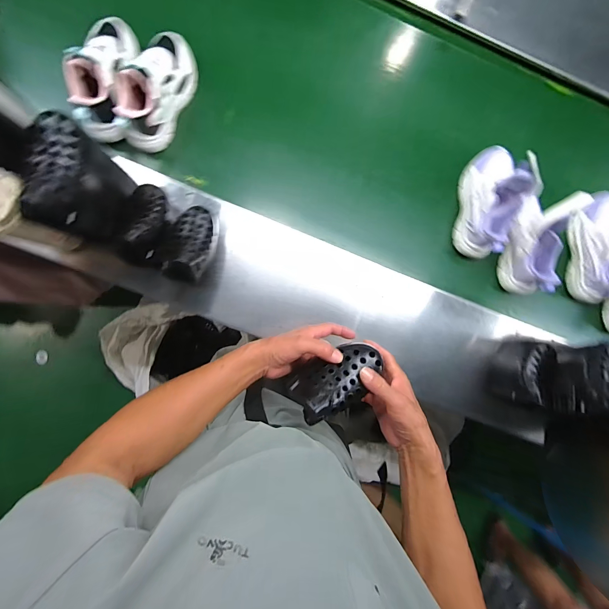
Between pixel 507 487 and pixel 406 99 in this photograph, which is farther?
pixel 507 487

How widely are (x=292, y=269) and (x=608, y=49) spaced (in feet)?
3.419

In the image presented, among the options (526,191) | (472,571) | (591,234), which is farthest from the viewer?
(591,234)

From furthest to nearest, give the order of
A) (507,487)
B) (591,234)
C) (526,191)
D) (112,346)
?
(112,346), (507,487), (591,234), (526,191)

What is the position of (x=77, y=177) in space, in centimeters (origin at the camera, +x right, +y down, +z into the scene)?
(-30.4, -17.0, 40.3)

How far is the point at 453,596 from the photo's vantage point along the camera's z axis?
0.337 m

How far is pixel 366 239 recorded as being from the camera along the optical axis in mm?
723

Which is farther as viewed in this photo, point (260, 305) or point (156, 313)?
point (156, 313)

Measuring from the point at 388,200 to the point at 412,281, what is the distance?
20.2 cm

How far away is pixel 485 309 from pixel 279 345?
49.4 centimetres

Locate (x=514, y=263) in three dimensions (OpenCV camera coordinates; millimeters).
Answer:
(450, -88, 645)

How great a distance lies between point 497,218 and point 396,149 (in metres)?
0.268

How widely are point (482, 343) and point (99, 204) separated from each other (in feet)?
2.583

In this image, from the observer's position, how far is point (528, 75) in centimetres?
68.2

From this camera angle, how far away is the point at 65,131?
39.3 centimetres

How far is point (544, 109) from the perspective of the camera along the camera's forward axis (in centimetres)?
66.0

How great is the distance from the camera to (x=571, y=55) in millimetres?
843

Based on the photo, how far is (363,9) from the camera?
67.9 cm

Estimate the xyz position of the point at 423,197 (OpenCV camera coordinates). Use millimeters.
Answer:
(274, -245, 690)

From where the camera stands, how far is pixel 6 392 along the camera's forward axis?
1.264 m

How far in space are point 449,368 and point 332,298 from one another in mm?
317

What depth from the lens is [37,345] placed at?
4.162 feet

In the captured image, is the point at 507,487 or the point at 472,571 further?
the point at 507,487
